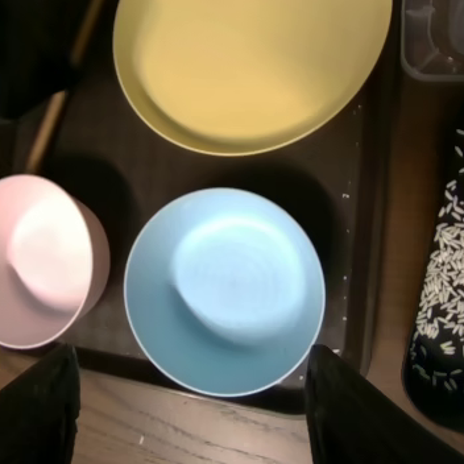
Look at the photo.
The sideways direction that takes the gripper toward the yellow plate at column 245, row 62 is right.
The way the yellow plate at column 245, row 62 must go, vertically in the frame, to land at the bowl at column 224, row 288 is down.
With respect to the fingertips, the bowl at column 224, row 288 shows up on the right side of the frame.
